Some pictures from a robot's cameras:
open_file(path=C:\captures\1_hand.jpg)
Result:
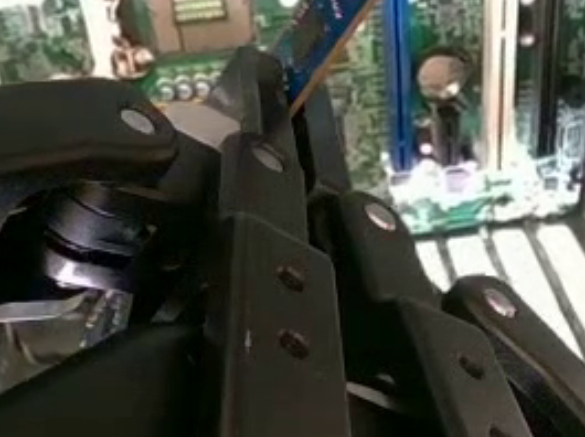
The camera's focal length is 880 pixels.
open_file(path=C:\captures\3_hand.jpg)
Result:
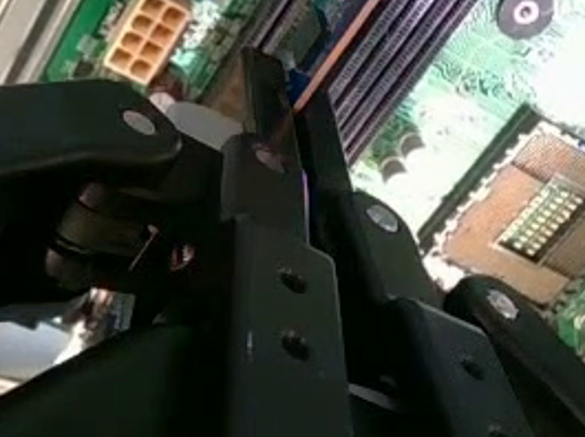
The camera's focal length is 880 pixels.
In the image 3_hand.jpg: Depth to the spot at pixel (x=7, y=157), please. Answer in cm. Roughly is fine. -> around 9 cm
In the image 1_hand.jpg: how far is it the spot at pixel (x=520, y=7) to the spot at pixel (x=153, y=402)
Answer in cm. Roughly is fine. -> around 30 cm
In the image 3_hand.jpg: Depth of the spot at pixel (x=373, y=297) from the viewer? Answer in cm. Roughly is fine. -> around 11 cm
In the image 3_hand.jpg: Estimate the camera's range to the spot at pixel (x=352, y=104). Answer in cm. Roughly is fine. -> around 19 cm
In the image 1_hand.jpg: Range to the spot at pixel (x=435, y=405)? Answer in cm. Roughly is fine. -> around 9 cm
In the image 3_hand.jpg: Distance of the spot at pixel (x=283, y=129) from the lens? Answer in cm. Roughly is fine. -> around 14 cm
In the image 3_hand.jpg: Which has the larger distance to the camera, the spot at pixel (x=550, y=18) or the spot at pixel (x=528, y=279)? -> the spot at pixel (x=528, y=279)
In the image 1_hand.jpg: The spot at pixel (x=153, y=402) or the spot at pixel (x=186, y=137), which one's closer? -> the spot at pixel (x=153, y=402)
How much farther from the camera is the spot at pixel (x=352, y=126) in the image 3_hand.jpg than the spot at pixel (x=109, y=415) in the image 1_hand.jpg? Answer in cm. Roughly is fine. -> 11 cm
